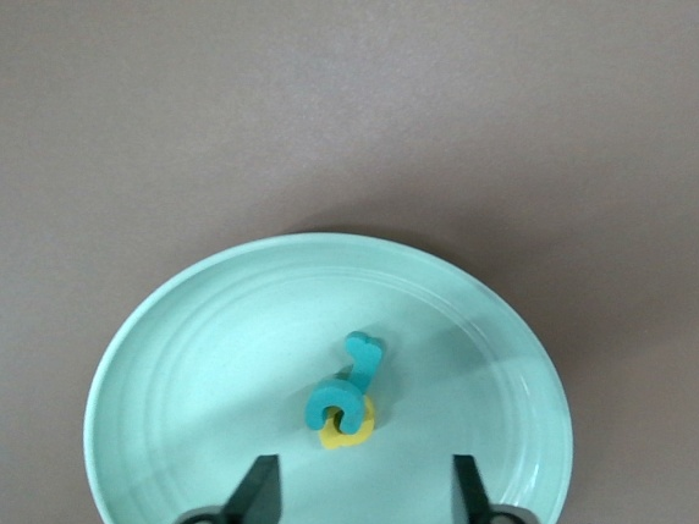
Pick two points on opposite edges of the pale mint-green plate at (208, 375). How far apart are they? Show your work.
Real size ≈ 18.6 cm
Edge pixels: (87, 409), (567, 409)
Size in pixels = 567 - 87 = 480 px
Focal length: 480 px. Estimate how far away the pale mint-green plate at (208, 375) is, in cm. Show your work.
Depth = focal length × real size / size in pixels = 480 × 18.6 / 480 = 18.6 cm
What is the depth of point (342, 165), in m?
0.184
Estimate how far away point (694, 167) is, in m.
0.189
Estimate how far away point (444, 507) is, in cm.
21.7
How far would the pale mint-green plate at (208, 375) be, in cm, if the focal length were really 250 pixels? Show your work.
Depth = focal length × real size / size in pixels = 250 × 18.6 / 480 = 9.7 cm
